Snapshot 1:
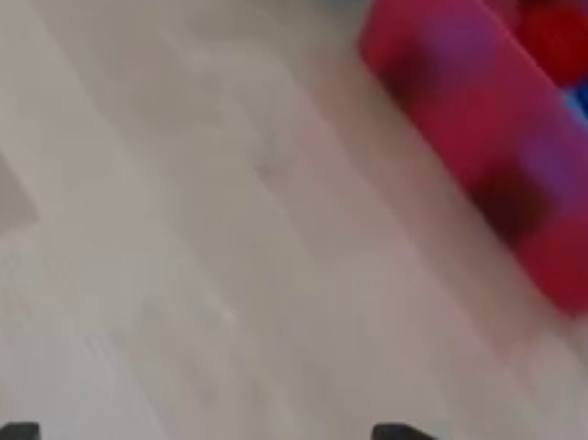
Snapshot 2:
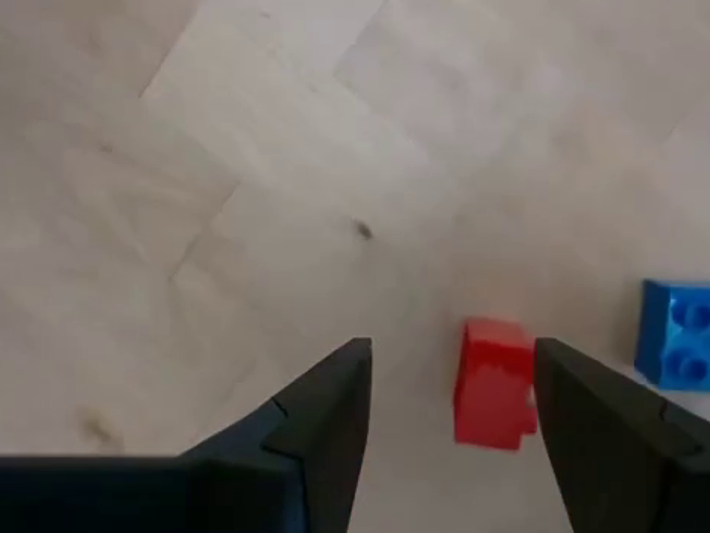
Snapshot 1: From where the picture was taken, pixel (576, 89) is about 43.1 cm away.
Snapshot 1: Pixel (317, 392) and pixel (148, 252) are 8.0 cm apart.
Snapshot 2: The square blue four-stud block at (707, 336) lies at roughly 13.1 cm from the camera.
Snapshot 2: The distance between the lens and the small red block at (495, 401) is 14.3 cm.
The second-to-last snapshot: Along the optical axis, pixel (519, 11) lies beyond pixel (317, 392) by 16.4 cm.
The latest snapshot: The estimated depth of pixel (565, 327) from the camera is 15.8 cm.
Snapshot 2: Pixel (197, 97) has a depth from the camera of 17.6 cm.
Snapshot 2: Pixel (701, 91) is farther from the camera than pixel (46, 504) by 10.2 cm.
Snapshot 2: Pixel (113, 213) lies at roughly 18.7 cm from the camera.
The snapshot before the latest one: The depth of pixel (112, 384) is 27.7 cm.
